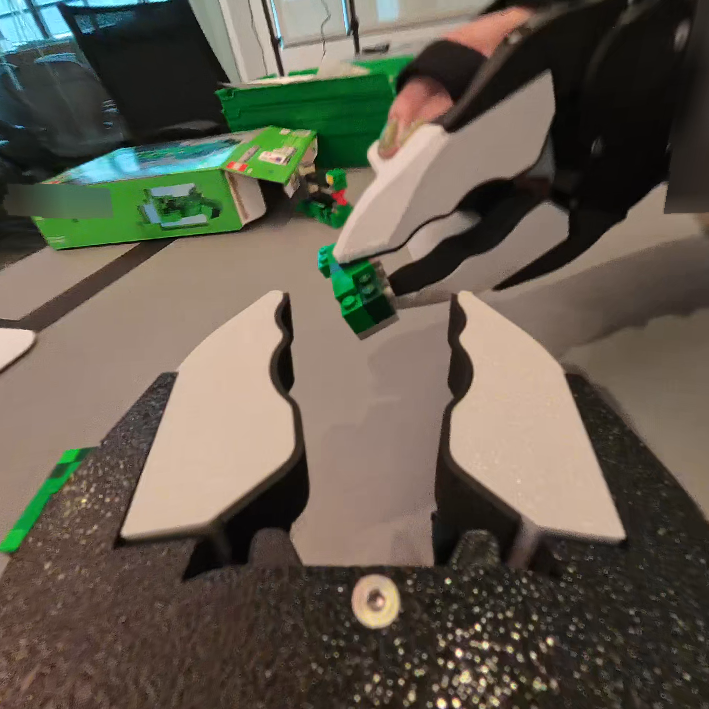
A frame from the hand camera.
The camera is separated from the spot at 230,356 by 9.8 cm.
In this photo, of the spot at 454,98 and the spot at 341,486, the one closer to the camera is the spot at 454,98.
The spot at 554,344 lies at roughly 26.1 cm from the camera.
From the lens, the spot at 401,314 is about 31.4 cm away.
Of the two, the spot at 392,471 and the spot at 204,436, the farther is the spot at 392,471.
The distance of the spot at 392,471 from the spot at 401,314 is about 13.9 cm.
